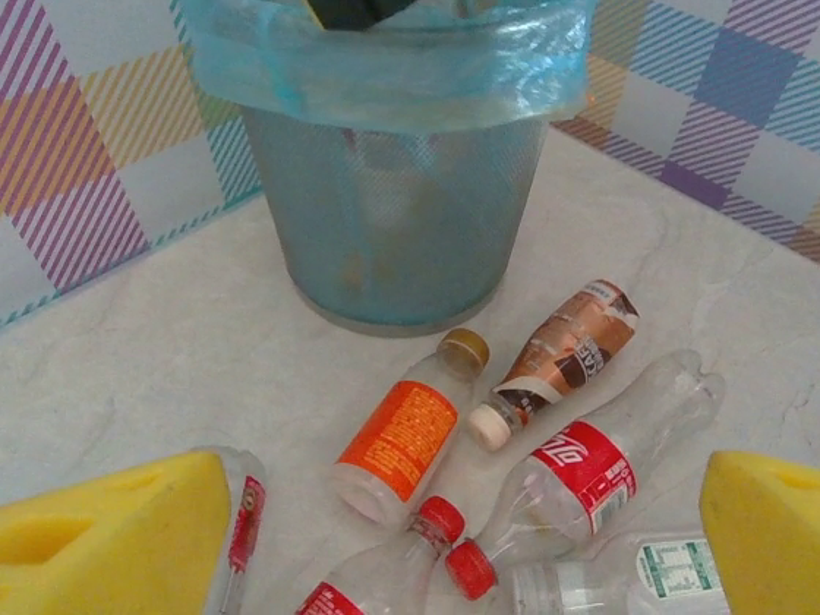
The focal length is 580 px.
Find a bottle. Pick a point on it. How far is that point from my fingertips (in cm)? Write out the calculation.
Where the fingertips would meet: pixel (465, 483), depth ≈ 9.3 cm
Bottle: pixel (577, 482), depth ≈ 35.9 cm
Ahead = object depth - fingertip depth = 35.9 - 9.3 = 26.6 cm
Right of the fingertips ≈ 7.3 cm
Down from the fingertips ≈ 10.1 cm
Total distance = √(ahead² + right² + down²) = √(26.6² + 7.3² + 10.1²) = 29.4 cm
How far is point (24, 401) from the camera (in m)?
0.429
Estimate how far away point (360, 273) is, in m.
0.439
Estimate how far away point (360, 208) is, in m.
0.382
